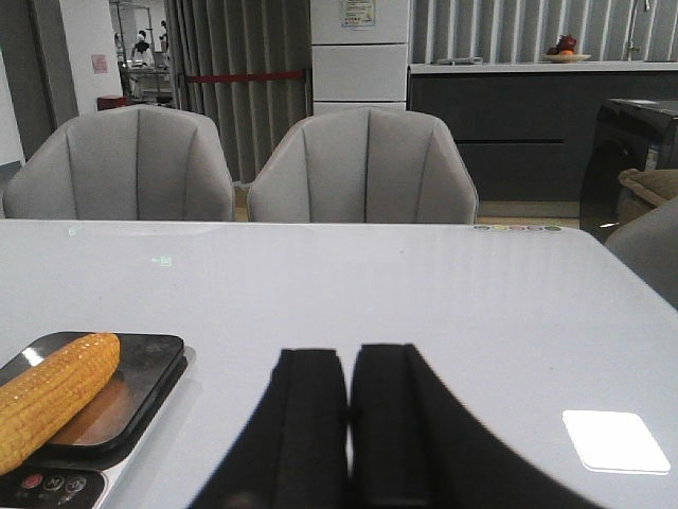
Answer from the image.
Distance of the surface at (18, 462) relative to the surface at (627, 439)? Tell me briefly. The distance is about 415 mm.
Distance of the surface at (21, 440) relative to the surface at (296, 198)? Tell me briefly. The distance is about 865 mm.
Distance of the surface at (229, 320) relative to the surface at (73, 366)? Tell me briefly. The distance is about 224 mm.
